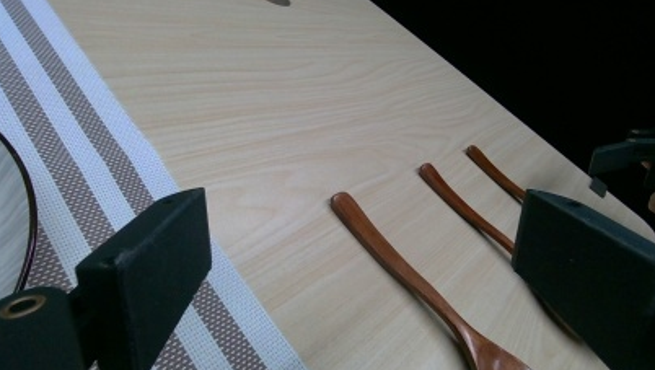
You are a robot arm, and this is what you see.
Measured from the camera, point column 305, row 110 is 11.7in away.
In this photo, of point column 114, row 52 and point column 600, row 347, the more distant one is point column 114, row 52.
The image puts point column 189, row 346 at a depth of 5.6in.
Point column 598, row 279 and point column 367, row 2 differ in depth, and the closer of them is point column 598, row 279.
The real-world distance between point column 600, row 347 and point column 305, row 110 is approximately 10.1in.
Point column 334, row 318 has a depth from the camera of 7.0in.
